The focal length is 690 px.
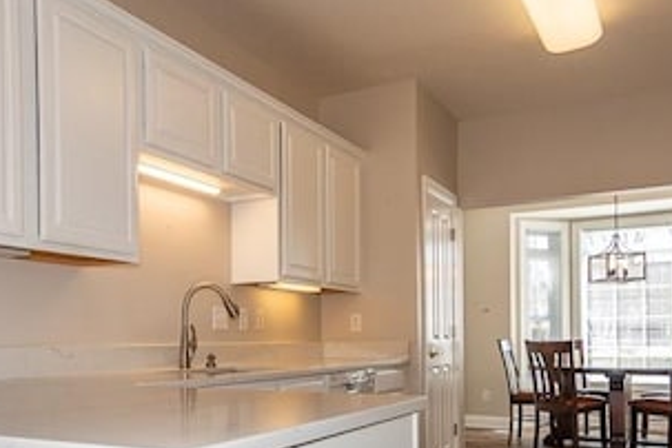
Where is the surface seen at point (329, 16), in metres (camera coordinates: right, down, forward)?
(-0.04, -1.05, 3.71)

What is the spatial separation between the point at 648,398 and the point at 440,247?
2.75 m

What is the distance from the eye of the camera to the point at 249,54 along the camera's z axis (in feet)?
13.5

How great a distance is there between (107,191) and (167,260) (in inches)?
32.6

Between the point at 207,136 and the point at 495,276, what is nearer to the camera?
the point at 207,136

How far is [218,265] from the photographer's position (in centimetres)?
359

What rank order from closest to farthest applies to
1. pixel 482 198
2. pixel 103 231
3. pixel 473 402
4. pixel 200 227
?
1. pixel 103 231
2. pixel 200 227
3. pixel 482 198
4. pixel 473 402

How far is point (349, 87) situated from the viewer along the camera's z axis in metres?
4.74

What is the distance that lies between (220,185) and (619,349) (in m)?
6.35

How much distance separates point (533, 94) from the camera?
16.2ft

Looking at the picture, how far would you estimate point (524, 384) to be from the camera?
7.53 meters

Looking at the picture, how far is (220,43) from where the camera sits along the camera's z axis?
3.84 metres

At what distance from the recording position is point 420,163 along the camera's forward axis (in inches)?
183

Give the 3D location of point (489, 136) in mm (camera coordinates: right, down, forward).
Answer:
(1160, -644, 5428)

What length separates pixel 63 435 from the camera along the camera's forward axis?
0.97 metres

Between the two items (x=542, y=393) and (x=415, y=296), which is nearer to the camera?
(x=415, y=296)

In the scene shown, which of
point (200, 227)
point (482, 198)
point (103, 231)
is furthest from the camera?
point (482, 198)

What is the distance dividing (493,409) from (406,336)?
350 cm

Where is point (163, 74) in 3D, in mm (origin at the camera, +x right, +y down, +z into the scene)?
(-698, -588, 2822)

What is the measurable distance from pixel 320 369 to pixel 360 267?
1.37 metres

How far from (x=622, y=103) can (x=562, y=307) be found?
11.8ft

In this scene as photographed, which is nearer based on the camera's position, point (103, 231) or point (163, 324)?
point (103, 231)

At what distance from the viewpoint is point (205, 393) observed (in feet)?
6.12
